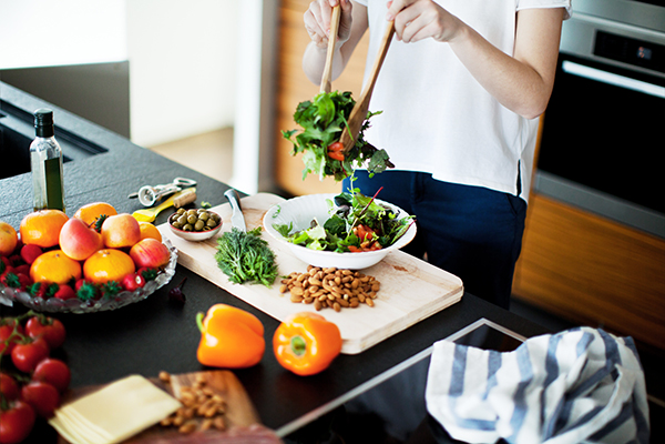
> Distance from camera to pixel (401, 112): does it exceed 400 cm?
No.
> Please tell me the depth of the pile of almond at (330, 288) as seen from the camera.
173 cm.
> What's the depth of the wooden salad tong at (366, 93) in this frame?
174 cm.
> Give me the range from the camera to the white salad bowl at (320, 212).
197 cm.
